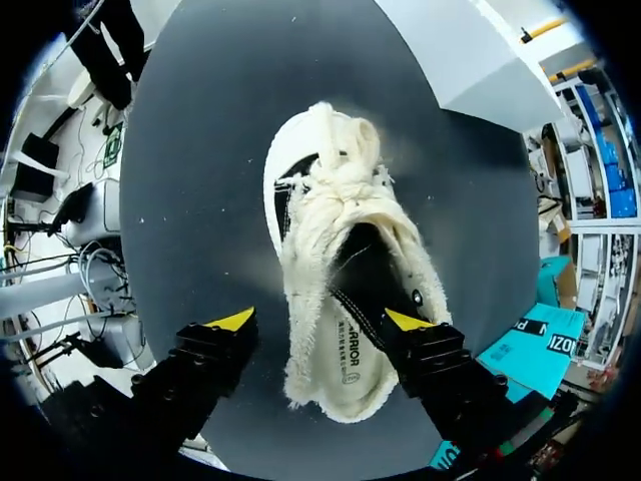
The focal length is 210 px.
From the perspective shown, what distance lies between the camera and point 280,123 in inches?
6.62

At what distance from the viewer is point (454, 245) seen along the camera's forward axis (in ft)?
0.69

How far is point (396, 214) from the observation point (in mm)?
97

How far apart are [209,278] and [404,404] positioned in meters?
0.28

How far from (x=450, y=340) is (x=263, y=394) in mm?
193

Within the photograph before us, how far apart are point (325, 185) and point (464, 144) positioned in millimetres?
236

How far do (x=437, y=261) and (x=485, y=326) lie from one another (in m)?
0.17

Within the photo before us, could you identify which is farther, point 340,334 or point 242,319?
point 340,334

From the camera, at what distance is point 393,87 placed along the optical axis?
0.19m

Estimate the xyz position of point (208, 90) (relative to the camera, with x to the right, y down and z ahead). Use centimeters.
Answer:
(-11.4, -14.9, 15.2)

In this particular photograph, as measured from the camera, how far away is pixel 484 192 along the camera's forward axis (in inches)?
8.69

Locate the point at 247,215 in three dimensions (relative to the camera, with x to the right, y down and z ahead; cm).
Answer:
(-6.1, -1.8, 16.6)

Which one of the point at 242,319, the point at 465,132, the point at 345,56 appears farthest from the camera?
the point at 465,132

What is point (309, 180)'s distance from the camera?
109mm

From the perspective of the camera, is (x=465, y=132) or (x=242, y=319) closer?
(x=242, y=319)

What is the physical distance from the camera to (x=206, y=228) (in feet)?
0.52

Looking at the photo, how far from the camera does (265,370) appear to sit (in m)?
0.17

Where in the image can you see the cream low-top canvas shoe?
[346,300]
